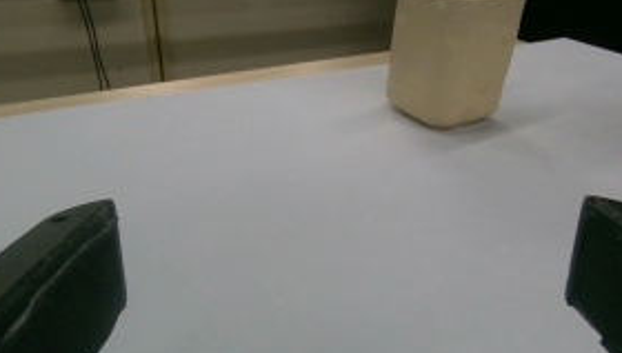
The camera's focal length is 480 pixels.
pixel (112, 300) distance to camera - 0.086 m
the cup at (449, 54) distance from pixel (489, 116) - 0.097 m
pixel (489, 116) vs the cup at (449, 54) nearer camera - the cup at (449, 54)
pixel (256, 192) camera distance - 0.320 m
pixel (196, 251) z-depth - 0.264 m
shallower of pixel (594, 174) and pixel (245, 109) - pixel (594, 174)
